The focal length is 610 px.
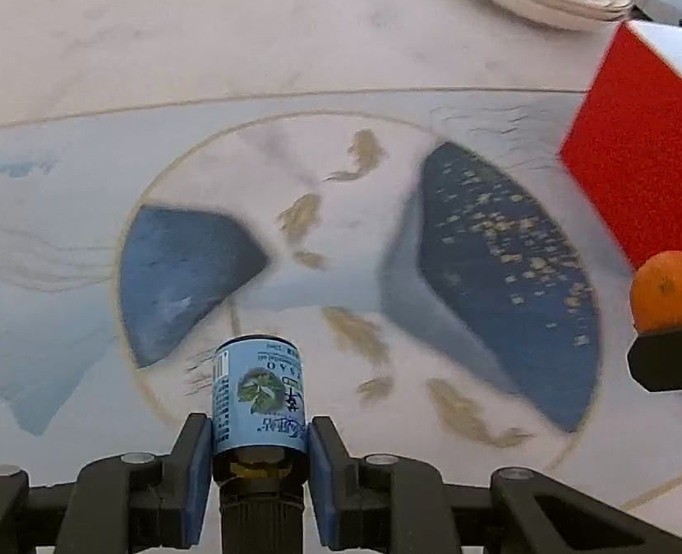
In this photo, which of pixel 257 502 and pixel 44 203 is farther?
pixel 44 203

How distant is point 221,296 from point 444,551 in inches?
8.53

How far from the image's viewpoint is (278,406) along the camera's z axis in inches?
5.72

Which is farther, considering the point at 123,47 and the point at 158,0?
the point at 158,0

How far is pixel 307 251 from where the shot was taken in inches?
11.95

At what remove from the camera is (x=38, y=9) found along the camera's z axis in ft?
1.348

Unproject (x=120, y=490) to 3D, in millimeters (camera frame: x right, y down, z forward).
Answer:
(-35, 34, 90)

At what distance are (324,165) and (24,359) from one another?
193 mm

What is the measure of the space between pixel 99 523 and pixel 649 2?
2.747 m

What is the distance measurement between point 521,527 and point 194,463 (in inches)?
2.69

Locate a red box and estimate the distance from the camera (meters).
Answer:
(676, 177), 0.299 meters

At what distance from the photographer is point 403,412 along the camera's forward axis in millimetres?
258

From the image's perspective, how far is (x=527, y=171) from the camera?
1.242 feet

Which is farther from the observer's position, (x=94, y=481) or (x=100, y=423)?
(x=100, y=423)

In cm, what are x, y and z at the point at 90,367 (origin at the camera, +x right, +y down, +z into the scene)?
(-10.5, 3.8, 24.2)

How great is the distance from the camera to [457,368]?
0.277 meters

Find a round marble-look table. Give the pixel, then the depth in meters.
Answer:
(116, 14), 0.417 meters

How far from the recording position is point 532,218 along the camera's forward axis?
1.156 feet

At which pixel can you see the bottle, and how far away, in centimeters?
(259, 398), 14.6 centimeters

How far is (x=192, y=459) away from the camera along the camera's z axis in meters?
0.121
